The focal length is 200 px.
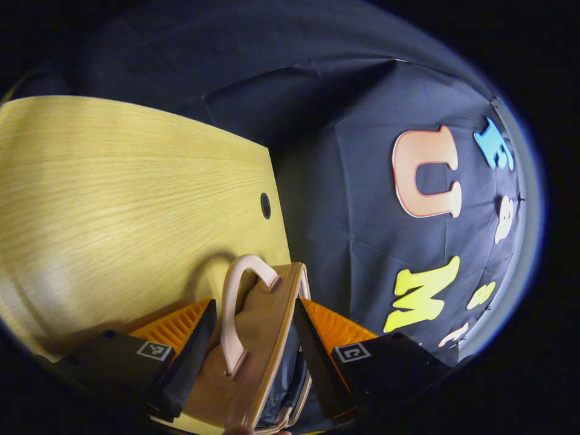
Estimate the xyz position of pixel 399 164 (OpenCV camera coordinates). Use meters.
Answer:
(0.300, -0.160, 0.447)

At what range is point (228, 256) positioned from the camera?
0.205 metres

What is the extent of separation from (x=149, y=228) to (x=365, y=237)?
504 mm

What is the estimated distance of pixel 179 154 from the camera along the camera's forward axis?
14.1 cm

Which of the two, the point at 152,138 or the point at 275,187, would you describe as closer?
the point at 152,138

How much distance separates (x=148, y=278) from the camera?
0.307 ft

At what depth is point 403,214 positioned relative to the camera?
1.576 feet

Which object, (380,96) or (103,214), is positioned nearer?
(103,214)

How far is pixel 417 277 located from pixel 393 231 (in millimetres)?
230

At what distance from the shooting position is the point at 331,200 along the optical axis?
1.599ft

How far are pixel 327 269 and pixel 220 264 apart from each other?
0.413 metres

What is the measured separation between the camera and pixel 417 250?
50.3 cm

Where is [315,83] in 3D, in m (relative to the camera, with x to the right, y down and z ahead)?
(0.083, -0.391, 0.382)

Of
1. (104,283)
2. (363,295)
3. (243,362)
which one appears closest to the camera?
(104,283)

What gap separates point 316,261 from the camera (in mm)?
535

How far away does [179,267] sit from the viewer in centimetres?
12.5

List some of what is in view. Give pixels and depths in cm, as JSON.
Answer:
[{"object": "pale handle", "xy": [229, 304], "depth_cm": 12.8}, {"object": "table", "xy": [118, 199], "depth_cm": 7.9}]

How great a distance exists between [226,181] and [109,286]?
0.189m
